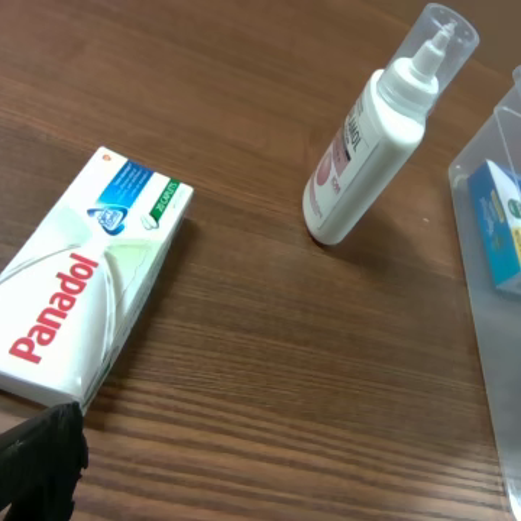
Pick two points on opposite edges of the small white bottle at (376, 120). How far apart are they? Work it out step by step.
Actual size ≈ 4.0 cm
Opposite edges: (353, 106), (417, 145)
Size in pixels = √((417 - 353)² + (145 - 106)²) = 75 px
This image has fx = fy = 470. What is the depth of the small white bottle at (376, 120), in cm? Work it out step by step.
Depth = focal length × actual size / size in pixels = 470 × 4.0 / 75 = 25.1 cm
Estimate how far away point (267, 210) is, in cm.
29.6
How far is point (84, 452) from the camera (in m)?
0.096
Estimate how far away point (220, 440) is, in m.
0.207
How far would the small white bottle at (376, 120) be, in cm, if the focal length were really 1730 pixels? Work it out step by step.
Depth = focal length × actual size / size in pixels = 1730 × 4.0 / 75 = 92.3 cm
